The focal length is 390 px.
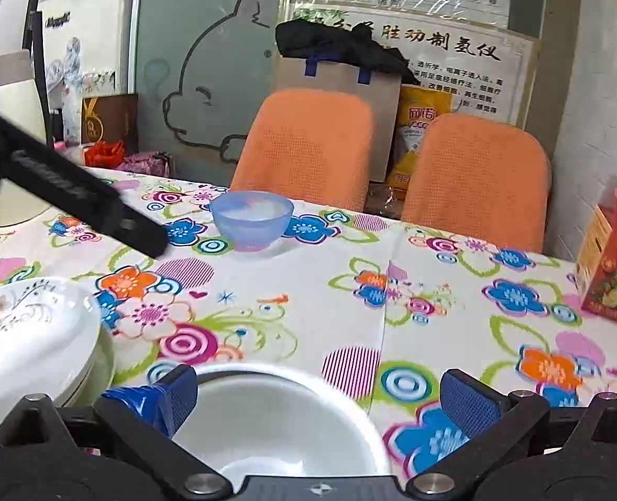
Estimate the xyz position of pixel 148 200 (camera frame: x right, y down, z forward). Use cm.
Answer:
(-24.8, -8.0, 57.0)

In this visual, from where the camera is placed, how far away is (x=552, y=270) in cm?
48.1

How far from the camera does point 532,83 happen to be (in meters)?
1.133

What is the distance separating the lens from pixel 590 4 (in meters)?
0.843

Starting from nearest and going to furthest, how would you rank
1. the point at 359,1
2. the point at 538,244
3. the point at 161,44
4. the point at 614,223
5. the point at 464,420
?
1. the point at 464,420
2. the point at 614,223
3. the point at 538,244
4. the point at 359,1
5. the point at 161,44

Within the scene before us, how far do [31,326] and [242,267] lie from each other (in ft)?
0.747

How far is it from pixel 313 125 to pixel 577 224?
78.2cm

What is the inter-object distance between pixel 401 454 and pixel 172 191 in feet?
1.754

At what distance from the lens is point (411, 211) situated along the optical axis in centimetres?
95.1

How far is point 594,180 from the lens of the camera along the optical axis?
83.6 centimetres

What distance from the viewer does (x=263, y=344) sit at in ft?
1.018

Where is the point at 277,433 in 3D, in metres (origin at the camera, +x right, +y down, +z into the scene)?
(-0.019, 0.105, 0.207)

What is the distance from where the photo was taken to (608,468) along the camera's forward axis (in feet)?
0.147

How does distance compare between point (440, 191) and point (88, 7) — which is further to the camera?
point (88, 7)

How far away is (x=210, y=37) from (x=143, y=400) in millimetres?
1726

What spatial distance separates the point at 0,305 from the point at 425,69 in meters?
1.389

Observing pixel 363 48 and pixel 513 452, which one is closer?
pixel 513 452

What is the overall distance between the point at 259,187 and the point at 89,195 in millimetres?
906

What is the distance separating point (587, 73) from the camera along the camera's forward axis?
2.953ft

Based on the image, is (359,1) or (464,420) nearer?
(464,420)

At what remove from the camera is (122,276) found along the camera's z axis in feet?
1.237

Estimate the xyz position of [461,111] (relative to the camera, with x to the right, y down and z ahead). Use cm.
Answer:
(54.5, -50.9, 127.7)

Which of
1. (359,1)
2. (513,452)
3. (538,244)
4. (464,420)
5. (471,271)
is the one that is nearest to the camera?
(513,452)
